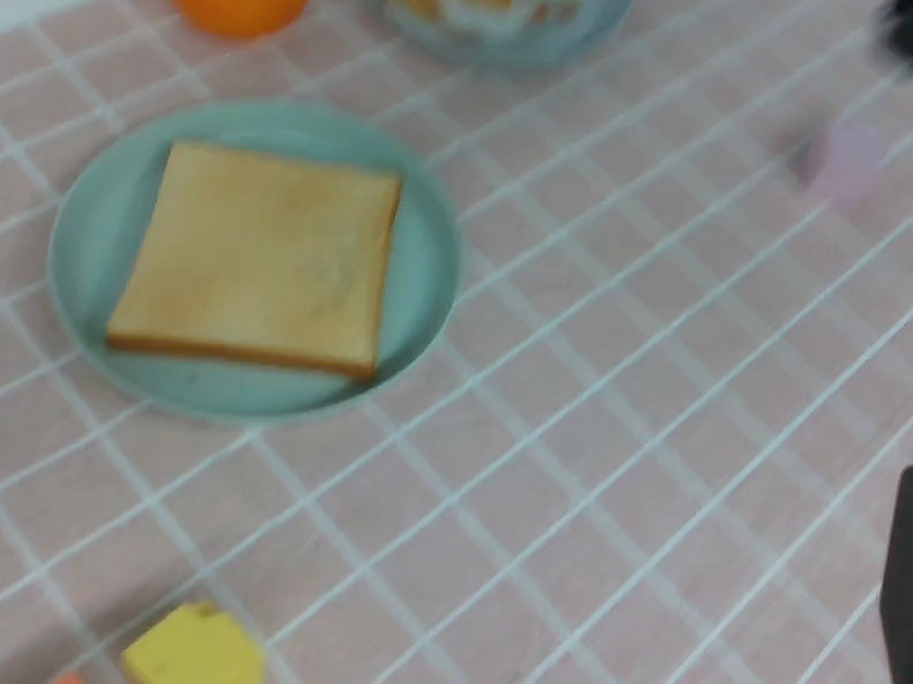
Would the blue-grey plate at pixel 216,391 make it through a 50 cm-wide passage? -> Yes.
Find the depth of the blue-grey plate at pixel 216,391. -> Estimated at 48.4 cm.
